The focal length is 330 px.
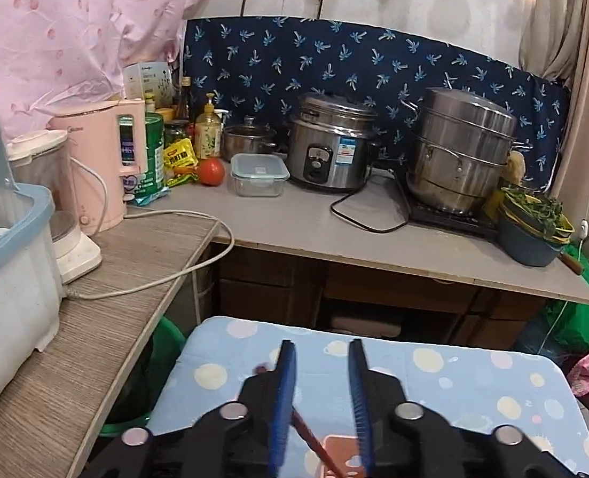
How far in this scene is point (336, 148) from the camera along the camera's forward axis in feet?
2.786

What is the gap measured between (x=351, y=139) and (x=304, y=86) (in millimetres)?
352

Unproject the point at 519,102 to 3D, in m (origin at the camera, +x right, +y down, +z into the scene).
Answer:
(0.802, -0.521, 0.918)

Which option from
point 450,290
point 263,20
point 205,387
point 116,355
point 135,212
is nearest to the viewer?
point 116,355

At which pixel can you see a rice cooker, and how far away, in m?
[329, 146], 0.848 m

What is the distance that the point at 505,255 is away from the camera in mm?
761

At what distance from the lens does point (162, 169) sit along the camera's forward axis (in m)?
0.761

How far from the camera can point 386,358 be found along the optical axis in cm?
46.9

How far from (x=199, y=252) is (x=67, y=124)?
1.150 feet

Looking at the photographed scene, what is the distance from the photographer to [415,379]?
432 millimetres

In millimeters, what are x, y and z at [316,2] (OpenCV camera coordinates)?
(61, -868, 974)

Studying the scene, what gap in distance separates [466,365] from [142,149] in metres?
0.710

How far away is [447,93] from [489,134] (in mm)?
149

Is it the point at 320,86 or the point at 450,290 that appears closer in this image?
the point at 450,290

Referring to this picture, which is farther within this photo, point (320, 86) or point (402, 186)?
point (320, 86)

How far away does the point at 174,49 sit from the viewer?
0.997 metres

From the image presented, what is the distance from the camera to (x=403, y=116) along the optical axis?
1056 millimetres

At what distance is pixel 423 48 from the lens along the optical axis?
2.987ft
